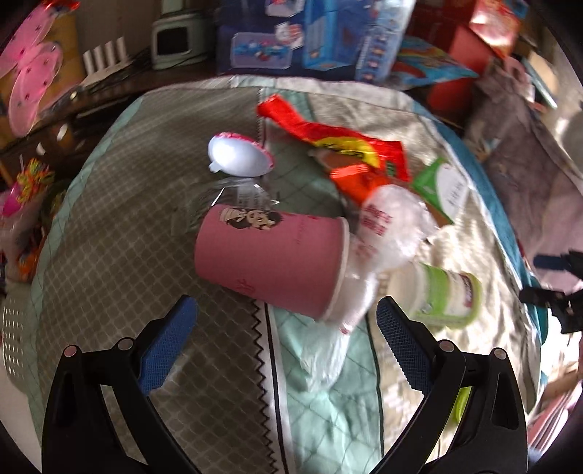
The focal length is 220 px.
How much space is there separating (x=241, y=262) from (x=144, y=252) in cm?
11.7

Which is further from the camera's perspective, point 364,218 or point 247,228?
point 364,218

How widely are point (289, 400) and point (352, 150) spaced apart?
0.237m

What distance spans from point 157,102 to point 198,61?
0.288 metres

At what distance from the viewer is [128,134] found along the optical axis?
0.863ft

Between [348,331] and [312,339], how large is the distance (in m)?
0.029

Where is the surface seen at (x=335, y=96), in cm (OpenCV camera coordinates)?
(10.4, -29.2, 38.8)

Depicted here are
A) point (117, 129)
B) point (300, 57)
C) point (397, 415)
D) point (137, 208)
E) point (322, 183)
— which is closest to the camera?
point (397, 415)

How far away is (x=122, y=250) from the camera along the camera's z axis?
6.71 inches

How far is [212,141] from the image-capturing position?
0.192m

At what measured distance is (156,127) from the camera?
280 mm

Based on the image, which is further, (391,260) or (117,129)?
(117,129)

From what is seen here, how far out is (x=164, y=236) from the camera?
18.7 cm

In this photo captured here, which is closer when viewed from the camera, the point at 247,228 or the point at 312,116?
the point at 247,228

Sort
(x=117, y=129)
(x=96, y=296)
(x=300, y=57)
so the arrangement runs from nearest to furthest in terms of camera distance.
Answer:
(x=96, y=296) < (x=117, y=129) < (x=300, y=57)

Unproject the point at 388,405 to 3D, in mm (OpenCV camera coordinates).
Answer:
(83, 134, 127)

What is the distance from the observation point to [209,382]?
0.126 m

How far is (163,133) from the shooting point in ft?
0.892

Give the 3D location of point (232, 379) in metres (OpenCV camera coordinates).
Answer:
(-0.036, 0.096, 0.127)

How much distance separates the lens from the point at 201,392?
0.121m

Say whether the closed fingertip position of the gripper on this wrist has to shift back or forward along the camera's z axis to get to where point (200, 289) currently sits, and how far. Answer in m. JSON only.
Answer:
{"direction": "forward", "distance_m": 0.037}

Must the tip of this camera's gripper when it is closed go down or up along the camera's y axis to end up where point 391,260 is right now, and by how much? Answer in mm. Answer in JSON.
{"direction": "up", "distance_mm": 20}

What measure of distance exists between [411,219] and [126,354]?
6.63 inches

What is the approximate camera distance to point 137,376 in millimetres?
51

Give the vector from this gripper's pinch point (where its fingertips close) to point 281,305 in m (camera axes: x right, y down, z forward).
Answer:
(-0.002, 0.006, 0.000)

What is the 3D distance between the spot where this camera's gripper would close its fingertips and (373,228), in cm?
7.4

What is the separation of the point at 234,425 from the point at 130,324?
0.112 meters
